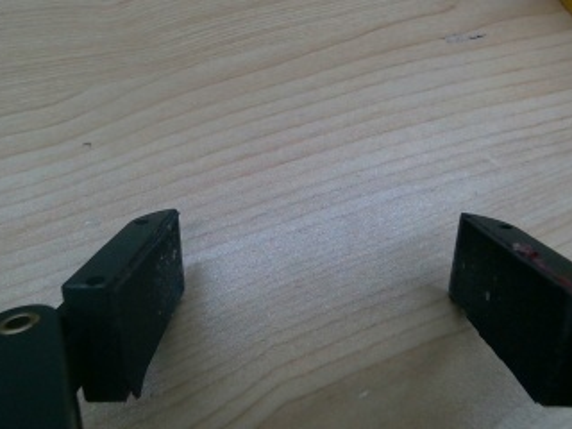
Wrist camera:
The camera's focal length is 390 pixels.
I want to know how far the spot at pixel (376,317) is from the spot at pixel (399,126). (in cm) About 6.8 cm.
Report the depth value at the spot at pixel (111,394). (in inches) About 2.5 in.
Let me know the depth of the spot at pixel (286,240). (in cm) About 11.2 cm.
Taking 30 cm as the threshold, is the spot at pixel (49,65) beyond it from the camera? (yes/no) No.
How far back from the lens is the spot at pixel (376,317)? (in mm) About 102 mm.
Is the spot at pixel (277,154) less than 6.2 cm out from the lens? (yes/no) No.
